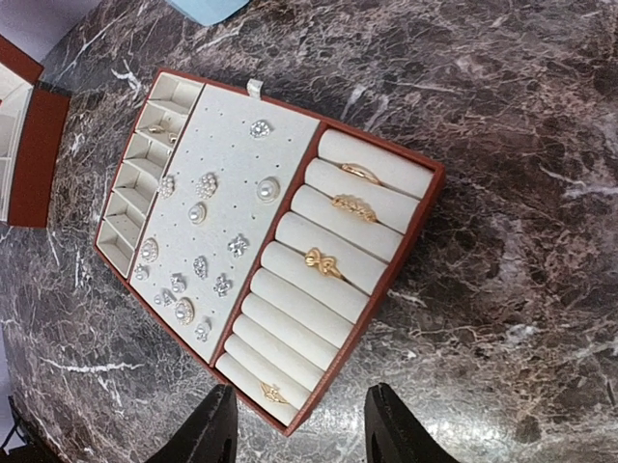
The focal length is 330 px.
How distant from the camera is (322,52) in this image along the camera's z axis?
0.598 feet

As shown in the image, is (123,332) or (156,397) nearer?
(156,397)

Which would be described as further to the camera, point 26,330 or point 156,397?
point 26,330

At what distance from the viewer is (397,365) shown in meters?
0.154

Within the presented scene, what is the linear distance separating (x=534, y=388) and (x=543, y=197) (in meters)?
0.093

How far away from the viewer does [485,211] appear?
0.460 ft

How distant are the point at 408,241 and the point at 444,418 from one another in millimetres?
96

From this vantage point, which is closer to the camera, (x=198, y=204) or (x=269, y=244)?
(x=269, y=244)

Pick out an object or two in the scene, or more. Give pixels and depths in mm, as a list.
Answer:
- mixed jewelry (238,246): 170 mm

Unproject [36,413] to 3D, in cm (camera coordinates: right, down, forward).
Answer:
(-45.2, 31.0, 38.1)

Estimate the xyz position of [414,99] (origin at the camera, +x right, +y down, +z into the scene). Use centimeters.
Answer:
(6.0, -6.9, 15.7)

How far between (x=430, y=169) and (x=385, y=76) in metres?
0.067

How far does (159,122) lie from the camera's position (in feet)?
0.774

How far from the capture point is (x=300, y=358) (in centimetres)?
15.5

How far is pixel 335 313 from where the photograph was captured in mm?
147

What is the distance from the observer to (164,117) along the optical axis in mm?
235

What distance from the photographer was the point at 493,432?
0.419ft

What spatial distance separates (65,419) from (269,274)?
0.413m
